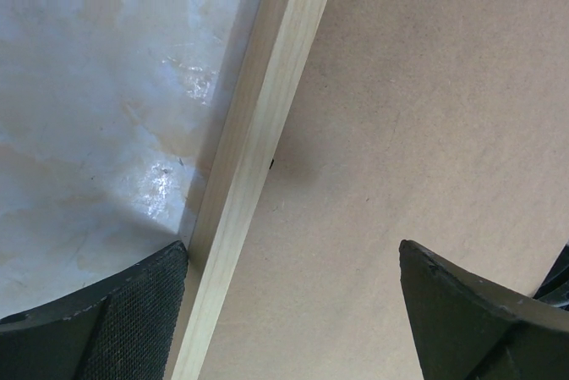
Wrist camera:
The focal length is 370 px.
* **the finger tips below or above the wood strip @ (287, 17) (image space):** below
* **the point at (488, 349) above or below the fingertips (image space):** below
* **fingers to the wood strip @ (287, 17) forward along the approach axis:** 3.9 cm
